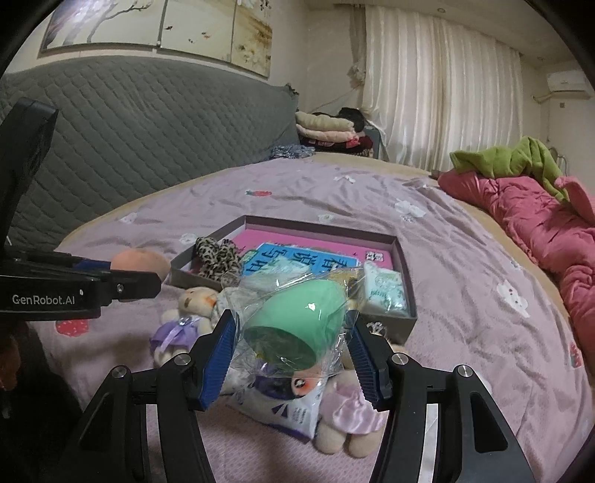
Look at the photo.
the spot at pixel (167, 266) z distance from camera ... 6.3 inches
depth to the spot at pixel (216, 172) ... 37.9 inches
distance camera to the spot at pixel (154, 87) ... 21.4 inches
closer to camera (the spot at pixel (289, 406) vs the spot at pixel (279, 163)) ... the spot at pixel (289, 406)
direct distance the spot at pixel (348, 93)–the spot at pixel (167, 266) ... 115.9 inches
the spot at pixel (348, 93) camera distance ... 87.3 inches
